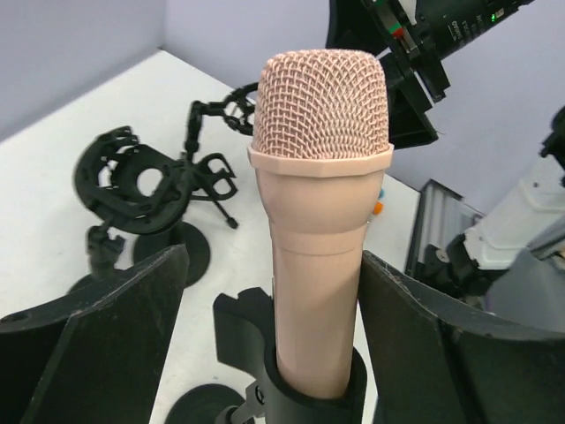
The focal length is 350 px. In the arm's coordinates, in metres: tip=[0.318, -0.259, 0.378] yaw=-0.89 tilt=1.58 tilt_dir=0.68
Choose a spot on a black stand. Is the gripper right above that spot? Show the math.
Black stand: at (244, 320)
Spot straight below the gripper: (269, 255)
Offset right in the image ≈ 0.004 m
Offset up in the image ≈ -0.002 m
Image right, in the arm's axes = (cos(yaw), sin(yaw)) = (cos(-0.89), sin(-0.89)) = (0.629, -0.777)
Image up, in the arm's axes = (-sin(yaw), cos(yaw)) = (0.777, 0.629)
Move = offset right × image right + offset up × image up = 0.004 × (0.629, -0.777) + (-0.002) × (0.777, 0.629) = (0.001, -0.004) m
Target = tip + move = (0.318, -0.259) + (0.001, -0.004) = (0.319, -0.263) m
Length of the move = √(0.001² + (-0.004)²) = 0.004 m
Lined up (within 0.02 m)? 0.004 < 0.02, so yes
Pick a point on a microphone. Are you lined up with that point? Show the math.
Microphone: at (320, 152)
Spot straight below the gripper: (269, 255)
Offset right in the image ≈ -0.002 m
Offset up in the image ≈ -0.002 m
Image right, in the arm's axes = (cos(yaw), sin(yaw)) = (cos(-0.89), sin(-0.89)) = (0.629, -0.777)
Image up, in the arm's axes = (-sin(yaw), cos(yaw)) = (0.777, 0.629)
Move = offset right × image right + offset up × image up = -0.002 × (0.629, -0.777) + (-0.002) × (0.777, 0.629) = (-0.003, 0.000) m
Target = tip + move = (0.318, -0.259) + (-0.003, 0.000) = (0.315, -0.259) m
Length of the move = √((-0.003)² + 0.000²) = 0.003 m
Lined up (within 0.02 m)? 0.003 < 0.02, so yes
